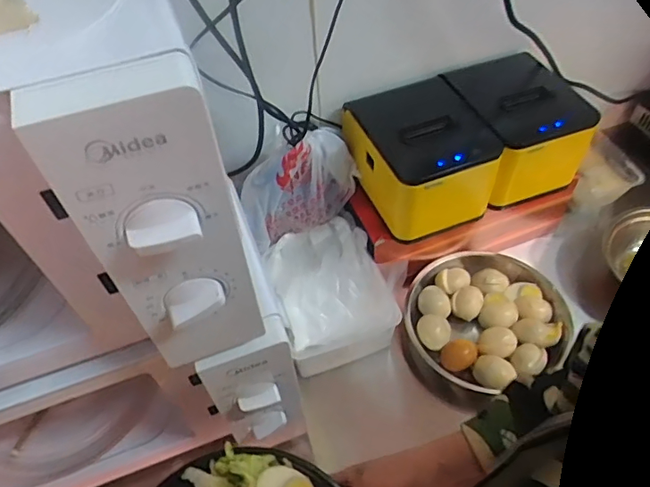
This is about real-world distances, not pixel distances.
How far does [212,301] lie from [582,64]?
74.8cm

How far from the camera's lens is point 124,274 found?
296mm

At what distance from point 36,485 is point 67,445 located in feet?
0.164

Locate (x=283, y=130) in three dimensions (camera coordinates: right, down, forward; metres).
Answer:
(-0.049, -0.132, 0.599)

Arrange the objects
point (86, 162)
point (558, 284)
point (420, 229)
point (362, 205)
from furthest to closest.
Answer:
point (558, 284), point (362, 205), point (420, 229), point (86, 162)

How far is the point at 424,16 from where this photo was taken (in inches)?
28.09

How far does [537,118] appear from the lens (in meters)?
0.654

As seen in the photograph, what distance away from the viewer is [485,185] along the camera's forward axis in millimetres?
621

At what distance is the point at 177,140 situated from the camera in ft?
0.786

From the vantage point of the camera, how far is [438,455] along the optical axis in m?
0.422

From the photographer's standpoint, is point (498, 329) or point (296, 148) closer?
point (296, 148)

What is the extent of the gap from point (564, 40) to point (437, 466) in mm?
647

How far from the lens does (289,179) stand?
24.30 inches

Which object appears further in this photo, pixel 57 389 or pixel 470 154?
pixel 470 154

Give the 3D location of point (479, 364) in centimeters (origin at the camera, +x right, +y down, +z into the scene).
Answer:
(19.5, 15.2, 64.4)

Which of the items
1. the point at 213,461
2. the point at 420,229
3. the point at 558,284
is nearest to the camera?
the point at 213,461

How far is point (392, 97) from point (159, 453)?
0.505 metres

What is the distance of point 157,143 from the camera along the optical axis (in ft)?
0.775

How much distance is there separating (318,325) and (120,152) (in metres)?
0.464

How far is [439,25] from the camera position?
2.435ft

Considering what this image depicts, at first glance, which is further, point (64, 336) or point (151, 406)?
point (151, 406)

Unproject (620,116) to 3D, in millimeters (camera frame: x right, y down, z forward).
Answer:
(521, -225, 902)
